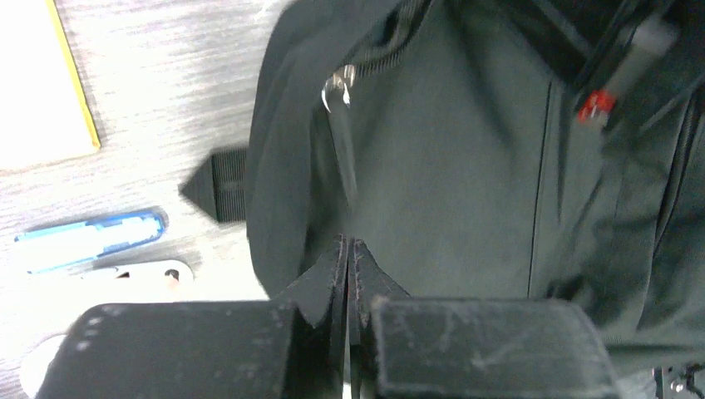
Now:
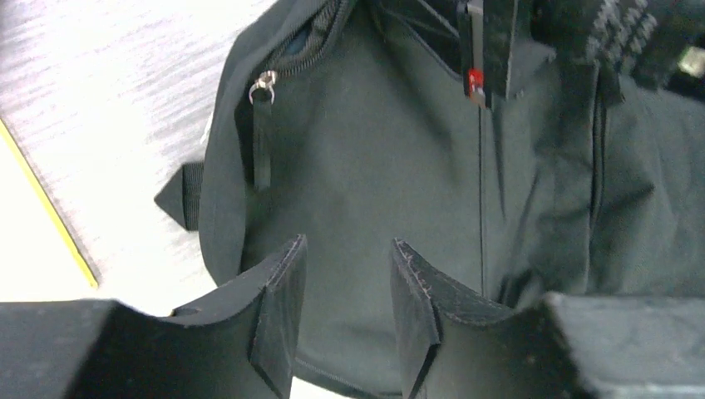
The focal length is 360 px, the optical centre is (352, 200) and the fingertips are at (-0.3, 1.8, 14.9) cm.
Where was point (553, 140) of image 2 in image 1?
[627, 143]
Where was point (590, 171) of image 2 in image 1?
[665, 179]
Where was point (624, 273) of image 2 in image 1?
[690, 289]
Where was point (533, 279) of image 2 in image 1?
[584, 287]
